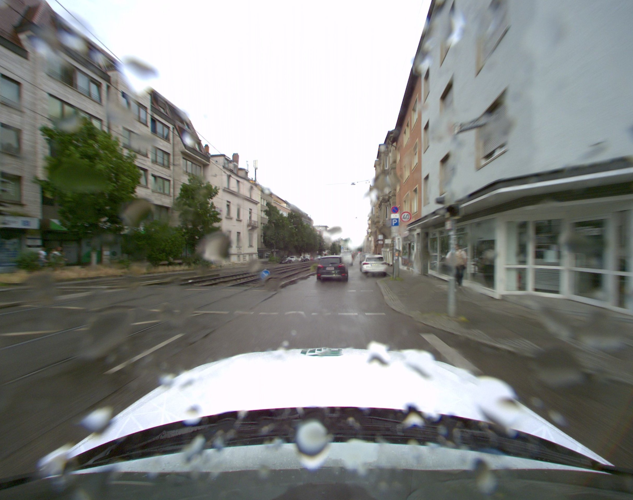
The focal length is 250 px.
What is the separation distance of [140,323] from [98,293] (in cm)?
731

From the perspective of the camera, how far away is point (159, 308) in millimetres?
7645

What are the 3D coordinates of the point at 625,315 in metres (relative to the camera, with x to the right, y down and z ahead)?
(5.91, 1.23, 4.80)

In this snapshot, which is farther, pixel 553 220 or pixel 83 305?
pixel 83 305

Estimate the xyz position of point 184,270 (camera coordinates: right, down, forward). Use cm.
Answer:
(-1317, 206, 2543)

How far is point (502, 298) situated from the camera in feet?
23.2

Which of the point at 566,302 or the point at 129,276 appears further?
the point at 129,276

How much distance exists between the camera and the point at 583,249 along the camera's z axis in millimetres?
6923

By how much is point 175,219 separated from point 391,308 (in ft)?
103

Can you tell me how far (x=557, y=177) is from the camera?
4.85 m

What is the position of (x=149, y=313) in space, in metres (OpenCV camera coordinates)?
(-4.63, 1.73, 7.06)

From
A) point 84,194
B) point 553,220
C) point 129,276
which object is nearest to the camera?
point 553,220

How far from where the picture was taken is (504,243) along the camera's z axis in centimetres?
723

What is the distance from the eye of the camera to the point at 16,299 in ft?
33.8

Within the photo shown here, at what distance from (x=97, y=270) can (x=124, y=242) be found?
428cm

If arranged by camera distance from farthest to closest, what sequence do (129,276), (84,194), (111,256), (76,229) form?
(111,256) > (129,276) > (76,229) > (84,194)

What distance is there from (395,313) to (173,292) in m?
9.46

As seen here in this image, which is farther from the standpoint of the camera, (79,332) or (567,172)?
(79,332)

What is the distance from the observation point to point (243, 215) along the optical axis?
41894mm

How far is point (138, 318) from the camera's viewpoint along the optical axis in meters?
6.54

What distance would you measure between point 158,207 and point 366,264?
84.0 feet

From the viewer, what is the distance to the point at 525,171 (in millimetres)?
6066

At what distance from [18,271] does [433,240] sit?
88.6 ft
